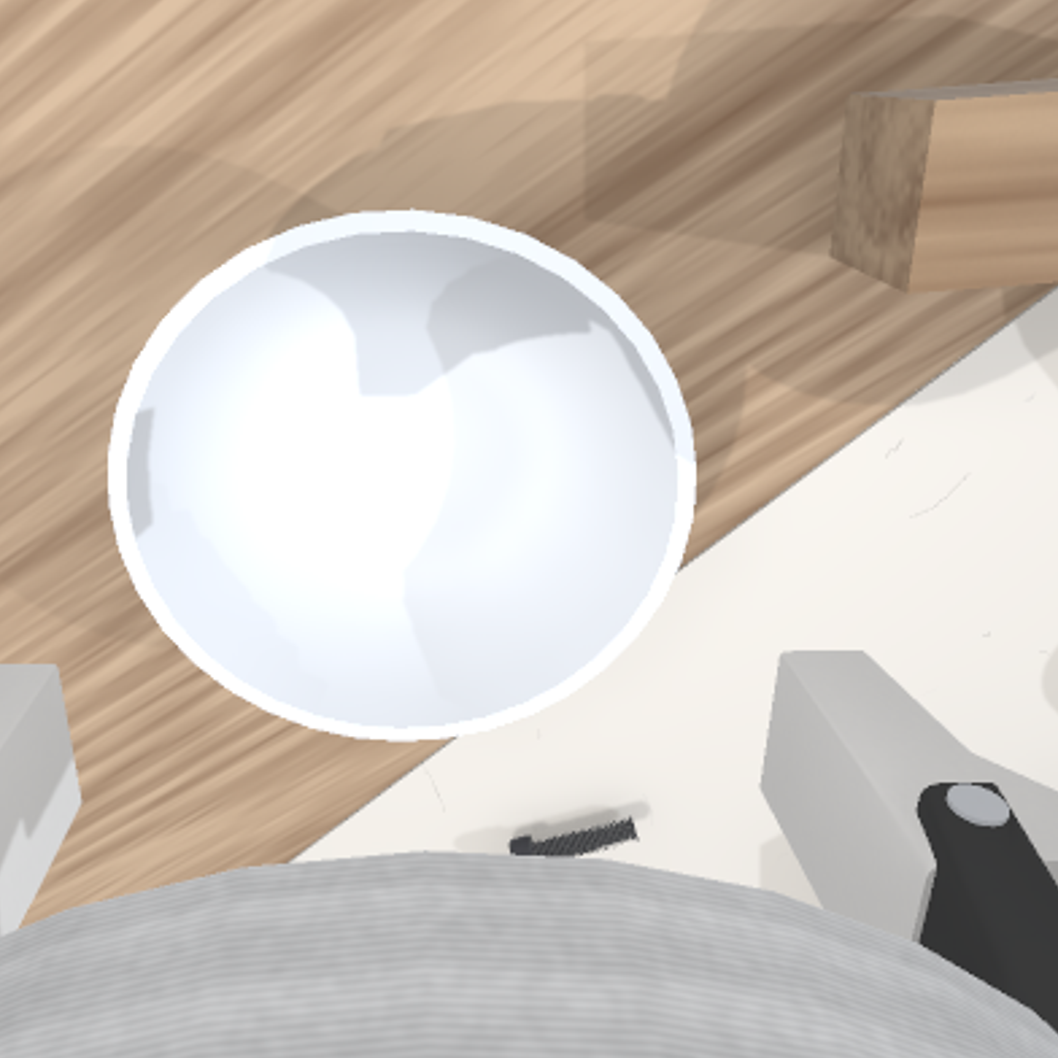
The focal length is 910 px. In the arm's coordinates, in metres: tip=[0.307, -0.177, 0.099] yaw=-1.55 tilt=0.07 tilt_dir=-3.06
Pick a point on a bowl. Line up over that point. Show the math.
Bowl: pixel (400, 476)
Going straight down, the gripper lands at: (419, 469)
Gap right in the image ~ -0.004 m
Gap up in the image ~ -0.001 m
Image right, in the arm's axes = (cos(yaw), sin(yaw)) = (cos(-1.55), sin(-1.55)) = (0.021, -1.000)
Image up, in the arm's axes = (-sin(yaw), cos(yaw)) = (1.000, 0.021)
Move = gap right * image right + gap up * image up = -0.004 * (0.021, -1.000) + (-0.001) * (1.000, 0.021) = (-0.001, 0.004) m
New position = tip + move = (0.307, -0.177) + (-0.001, 0.004) = (0.306, -0.173) m
Distance to move = sqrt((-0.001)**2 + 0.004**2) = 0.004 m
Already lined up (within 0.02 m)? 0.004 < 0.02, so yes
